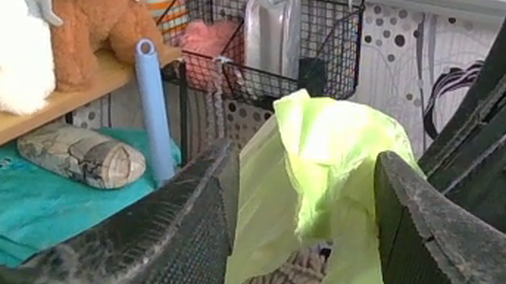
Input: Guess how far the bag seen at (306,165) is from the lens.
Output: The bag seen at (306,165) sits about 0.149 metres away.
